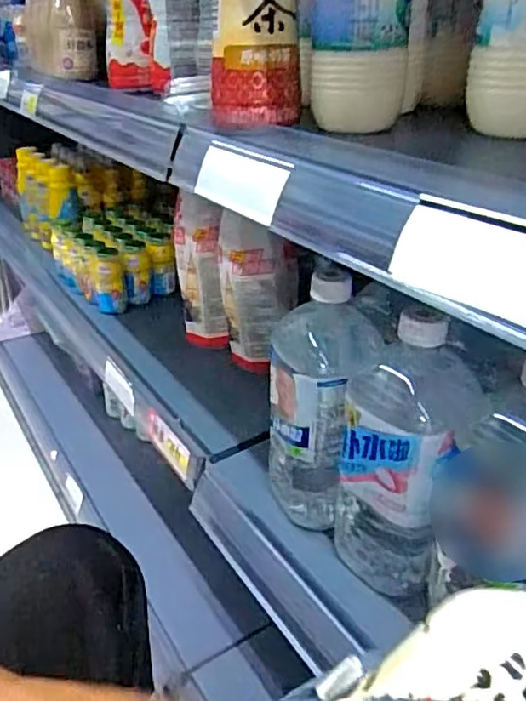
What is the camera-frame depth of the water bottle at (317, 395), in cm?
50.9
